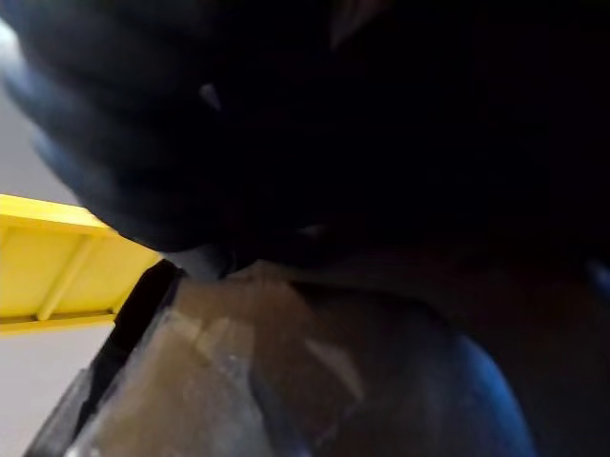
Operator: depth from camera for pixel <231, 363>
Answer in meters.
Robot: It's roughly 0.145 meters from the lens.
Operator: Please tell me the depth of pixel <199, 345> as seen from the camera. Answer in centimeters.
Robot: Roughly 13.7 centimeters.
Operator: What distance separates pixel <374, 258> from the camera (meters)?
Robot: 0.099 meters, roughly.
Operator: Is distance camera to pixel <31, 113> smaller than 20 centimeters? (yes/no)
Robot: yes
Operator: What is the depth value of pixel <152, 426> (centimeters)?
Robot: Its depth is about 12.5 centimeters.
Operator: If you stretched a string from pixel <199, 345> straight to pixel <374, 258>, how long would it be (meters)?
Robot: Roughly 0.089 meters in a straight line.
